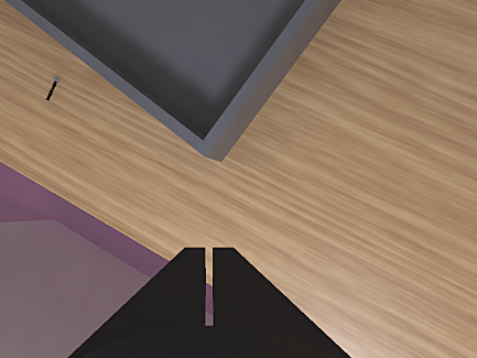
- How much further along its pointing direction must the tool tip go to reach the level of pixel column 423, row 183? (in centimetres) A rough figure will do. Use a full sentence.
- The along-axis distance from the fingertips to pixel column 423, row 183 works out to 17 centimetres.
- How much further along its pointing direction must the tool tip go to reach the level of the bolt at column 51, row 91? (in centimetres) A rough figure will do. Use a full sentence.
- The along-axis distance from the fingertips to the bolt at column 51, row 91 works out to 27 centimetres.
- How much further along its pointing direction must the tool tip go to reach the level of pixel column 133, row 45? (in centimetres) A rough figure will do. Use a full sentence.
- The along-axis distance from the fingertips to pixel column 133, row 45 works out to 26 centimetres.
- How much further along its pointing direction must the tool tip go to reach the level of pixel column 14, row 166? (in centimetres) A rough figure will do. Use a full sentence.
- The along-axis distance from the fingertips to pixel column 14, row 166 works out to 26 centimetres.
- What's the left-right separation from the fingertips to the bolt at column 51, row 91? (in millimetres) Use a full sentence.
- In the left-right direction, the bolt at column 51, row 91 is displaced from the claw by 125 millimetres left.
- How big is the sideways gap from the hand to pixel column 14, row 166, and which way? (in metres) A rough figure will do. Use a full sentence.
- To line the gripper up with pixel column 14, row 166, it needs to move 0.16 metres left.
